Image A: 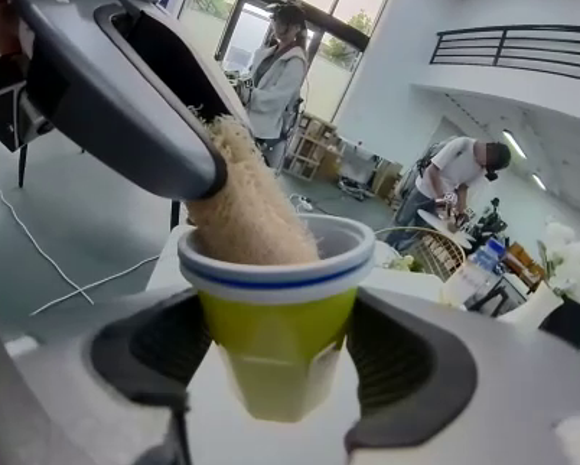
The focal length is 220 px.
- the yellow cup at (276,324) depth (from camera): 6 cm
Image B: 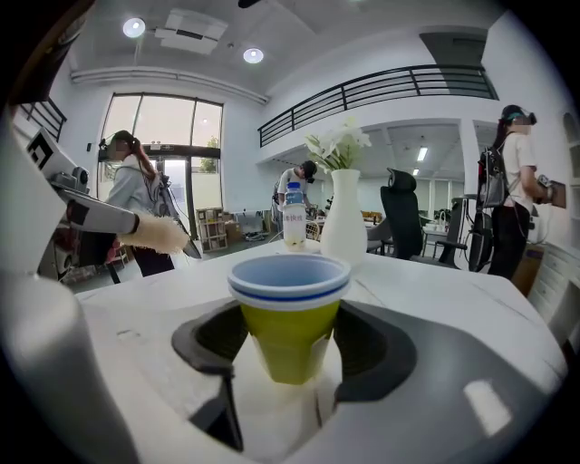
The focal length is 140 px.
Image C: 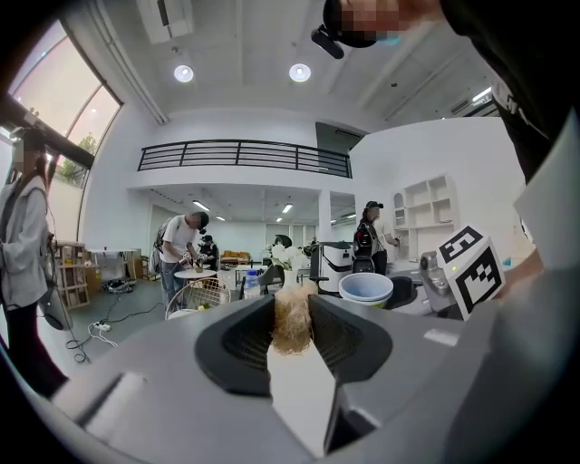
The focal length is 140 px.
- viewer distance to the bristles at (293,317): 10 cm
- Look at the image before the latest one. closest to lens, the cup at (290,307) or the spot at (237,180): The cup at (290,307)
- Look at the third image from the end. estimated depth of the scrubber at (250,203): 8 cm
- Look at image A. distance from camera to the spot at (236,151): 8 cm
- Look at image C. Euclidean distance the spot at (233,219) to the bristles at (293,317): 682 cm
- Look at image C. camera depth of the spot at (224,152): 304 cm
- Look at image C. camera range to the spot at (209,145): 296 cm
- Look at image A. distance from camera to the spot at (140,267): 124 cm
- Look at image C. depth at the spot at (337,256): 211 cm
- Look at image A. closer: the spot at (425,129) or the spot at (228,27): The spot at (228,27)
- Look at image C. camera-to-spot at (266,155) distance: 323 cm
